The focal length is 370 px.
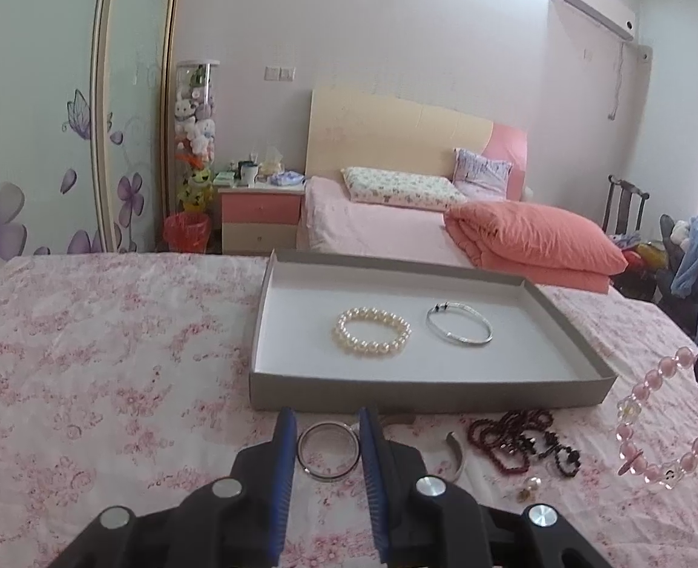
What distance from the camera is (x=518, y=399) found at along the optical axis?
26.3 centimetres

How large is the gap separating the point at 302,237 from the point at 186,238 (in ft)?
2.098

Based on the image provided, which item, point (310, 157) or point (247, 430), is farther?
point (310, 157)

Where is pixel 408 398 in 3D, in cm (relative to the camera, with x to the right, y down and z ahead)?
(4.2, 7.9, 24.8)

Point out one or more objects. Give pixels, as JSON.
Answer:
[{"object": "clamped ring", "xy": [329, 451]}, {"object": "pearl bracelet", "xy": [371, 331]}]

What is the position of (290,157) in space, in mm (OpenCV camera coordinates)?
(-350, -789, 2205)

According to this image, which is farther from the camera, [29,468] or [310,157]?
[310,157]

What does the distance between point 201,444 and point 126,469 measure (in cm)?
5.3

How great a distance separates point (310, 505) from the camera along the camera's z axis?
182mm

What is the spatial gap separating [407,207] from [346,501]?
1.820m

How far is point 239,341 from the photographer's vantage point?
0.309m

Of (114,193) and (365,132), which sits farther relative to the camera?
(365,132)

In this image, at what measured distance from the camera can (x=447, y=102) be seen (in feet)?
7.101

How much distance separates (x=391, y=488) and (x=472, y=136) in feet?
8.214

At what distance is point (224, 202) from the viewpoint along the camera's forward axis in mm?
1912

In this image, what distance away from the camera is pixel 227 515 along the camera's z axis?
61 mm

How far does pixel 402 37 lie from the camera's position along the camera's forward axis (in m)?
1.936

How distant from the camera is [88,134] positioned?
43.66 inches
